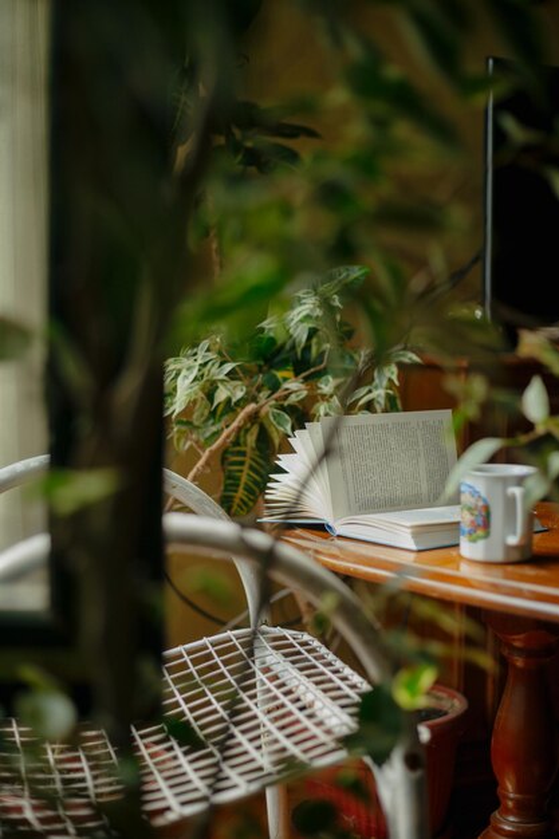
Prompt: Is the surface at (123, 613) less than 1 foot from the camera? Yes or no?
Response: No.

Prompt: Hey, which is nearer the camera, the surface at (121, 228) or the book page at (388, 460)? Reply in plain English.
Response: The surface at (121, 228) is closer.

Prompt: Estimate the distance between the camera and the terracotta pot. Reply in plain English.
Response: 6.2 feet, roughly.

Prompt: Say whether the white ceramic mug is located less than 3 feet from the camera that shot this. Yes or no?
Response: No.

Prompt: Roughly how far is the green plant at (275, 385) from the open book at (370, 479) in the actual scene? Reply in plain English.
Response: 0.9 feet

Prompt: Hey, which is nearer the camera, the surface at (291, 233) or the surface at (404, 465)? Reply in plain English.
Response: That would be the surface at (291, 233).

Prompt: Let me know the depth of the open book. Reply in plain English.
Response: The depth is 5.6 feet.

